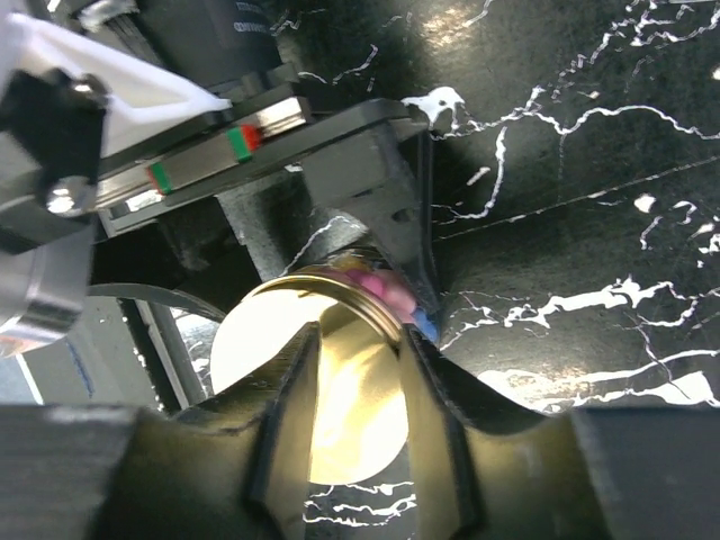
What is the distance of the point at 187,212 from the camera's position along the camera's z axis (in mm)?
192

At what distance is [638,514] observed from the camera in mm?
29

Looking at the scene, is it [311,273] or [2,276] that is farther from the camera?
[311,273]

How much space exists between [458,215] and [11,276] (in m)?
0.165

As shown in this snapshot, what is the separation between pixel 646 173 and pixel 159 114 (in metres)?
0.169

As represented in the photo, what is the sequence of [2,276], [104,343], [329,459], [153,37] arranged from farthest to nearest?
[104,343] > [329,459] > [153,37] > [2,276]

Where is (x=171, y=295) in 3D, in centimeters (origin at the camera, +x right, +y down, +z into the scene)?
(-7.6, 0.8, 17.3)

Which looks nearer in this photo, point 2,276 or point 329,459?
point 2,276

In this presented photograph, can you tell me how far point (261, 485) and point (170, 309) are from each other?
23.2cm

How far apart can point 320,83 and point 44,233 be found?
0.549ft

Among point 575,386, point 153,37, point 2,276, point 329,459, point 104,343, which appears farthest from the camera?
point 104,343

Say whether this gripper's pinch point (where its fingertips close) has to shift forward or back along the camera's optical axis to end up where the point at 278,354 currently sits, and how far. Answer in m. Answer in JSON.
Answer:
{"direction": "back", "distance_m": 0.035}

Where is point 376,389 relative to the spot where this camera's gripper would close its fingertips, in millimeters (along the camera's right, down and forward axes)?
(6, 22, 9)

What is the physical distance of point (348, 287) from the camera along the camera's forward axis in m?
0.165

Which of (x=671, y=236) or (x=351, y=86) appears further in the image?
(x=351, y=86)

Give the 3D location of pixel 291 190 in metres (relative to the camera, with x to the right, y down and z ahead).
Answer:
(-0.037, -0.043, 0.224)

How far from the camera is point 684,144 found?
0.528 feet

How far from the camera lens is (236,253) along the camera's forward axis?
0.213 metres

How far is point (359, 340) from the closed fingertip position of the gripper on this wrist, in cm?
0.9

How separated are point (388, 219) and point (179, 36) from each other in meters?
0.077

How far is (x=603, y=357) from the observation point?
0.189 metres

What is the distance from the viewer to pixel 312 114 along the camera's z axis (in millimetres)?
107

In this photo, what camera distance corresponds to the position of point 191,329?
0.272m

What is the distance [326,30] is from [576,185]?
0.128m

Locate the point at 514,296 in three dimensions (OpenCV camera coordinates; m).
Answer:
(0.067, 0.010, 0.197)

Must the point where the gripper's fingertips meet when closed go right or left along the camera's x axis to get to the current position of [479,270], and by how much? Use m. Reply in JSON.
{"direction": "right", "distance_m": 0.054}

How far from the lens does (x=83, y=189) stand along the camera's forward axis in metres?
0.058
